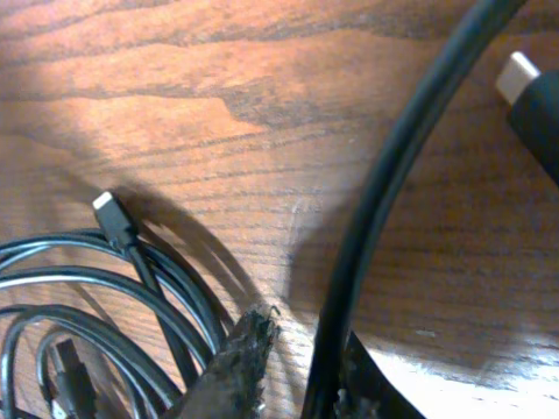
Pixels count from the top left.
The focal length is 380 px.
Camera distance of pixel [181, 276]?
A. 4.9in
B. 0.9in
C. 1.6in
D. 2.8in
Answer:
A
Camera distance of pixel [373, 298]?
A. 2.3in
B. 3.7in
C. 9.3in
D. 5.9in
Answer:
B
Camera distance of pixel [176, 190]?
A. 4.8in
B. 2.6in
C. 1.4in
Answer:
A
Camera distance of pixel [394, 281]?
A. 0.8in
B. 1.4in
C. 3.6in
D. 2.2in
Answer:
C
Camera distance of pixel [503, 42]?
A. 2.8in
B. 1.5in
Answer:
A
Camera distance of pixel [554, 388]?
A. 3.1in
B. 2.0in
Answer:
A
